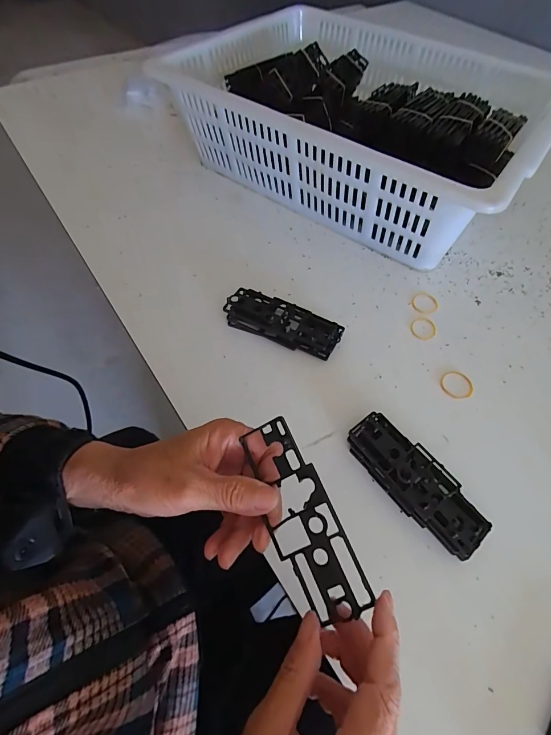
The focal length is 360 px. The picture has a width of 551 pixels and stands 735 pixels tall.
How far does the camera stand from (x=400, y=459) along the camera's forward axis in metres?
0.304

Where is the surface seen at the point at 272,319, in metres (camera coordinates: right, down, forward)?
(-0.002, -0.055, 0.387)

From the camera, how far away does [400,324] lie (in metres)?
0.402

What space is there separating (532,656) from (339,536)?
0.177 meters

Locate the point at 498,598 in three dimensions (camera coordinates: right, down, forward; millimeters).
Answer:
(170, 173, 276)

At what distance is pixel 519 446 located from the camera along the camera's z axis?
331mm

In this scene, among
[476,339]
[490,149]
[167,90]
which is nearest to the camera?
[476,339]

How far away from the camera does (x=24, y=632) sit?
210 mm

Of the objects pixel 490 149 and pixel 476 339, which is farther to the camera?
pixel 490 149

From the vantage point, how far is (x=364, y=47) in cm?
56.9

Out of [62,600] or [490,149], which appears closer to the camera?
[62,600]

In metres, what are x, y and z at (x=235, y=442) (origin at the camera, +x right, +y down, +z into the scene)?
(-0.026, 0.049, 0.251)

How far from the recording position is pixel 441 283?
435 mm

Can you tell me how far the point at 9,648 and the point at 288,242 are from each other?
44.0 centimetres

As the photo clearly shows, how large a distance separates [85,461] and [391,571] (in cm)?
23.8

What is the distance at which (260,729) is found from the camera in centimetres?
19.2

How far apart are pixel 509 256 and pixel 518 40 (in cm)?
116.5

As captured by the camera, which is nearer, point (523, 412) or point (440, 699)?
point (440, 699)

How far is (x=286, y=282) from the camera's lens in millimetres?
437

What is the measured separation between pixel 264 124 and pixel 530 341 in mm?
397

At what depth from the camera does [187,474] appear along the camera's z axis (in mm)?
232

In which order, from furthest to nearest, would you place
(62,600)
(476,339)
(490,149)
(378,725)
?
(490,149) → (476,339) → (62,600) → (378,725)

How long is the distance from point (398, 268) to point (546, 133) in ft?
0.698
